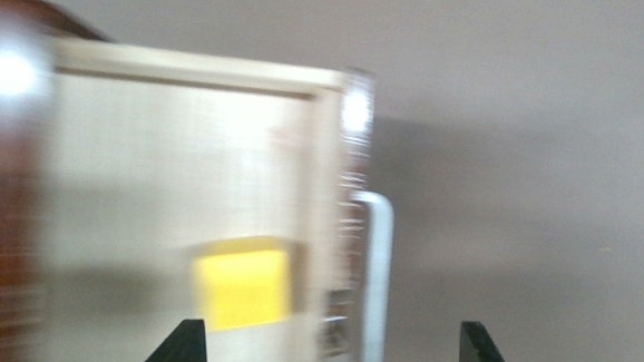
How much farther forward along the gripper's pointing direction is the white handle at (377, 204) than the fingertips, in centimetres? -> 30.0
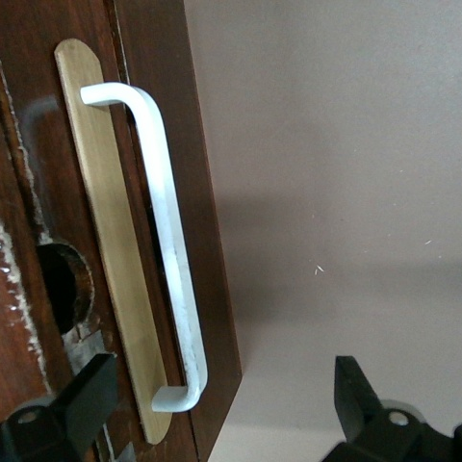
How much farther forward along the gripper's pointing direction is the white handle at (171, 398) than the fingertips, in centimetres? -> 3.2
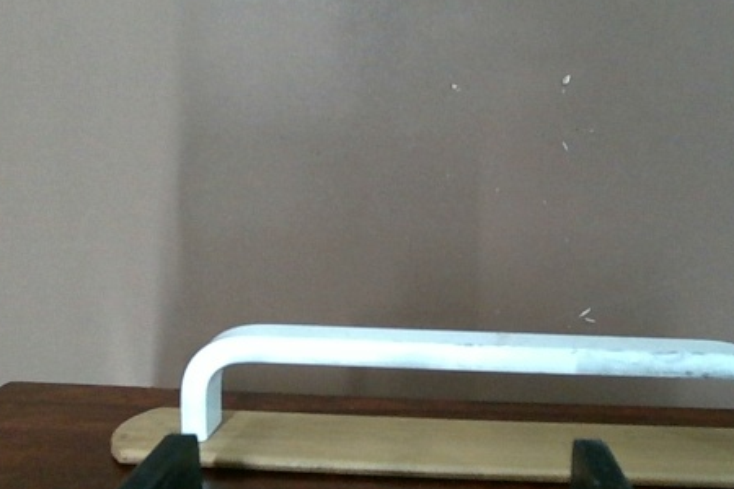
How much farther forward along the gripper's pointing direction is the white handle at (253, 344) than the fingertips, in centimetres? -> 2.9
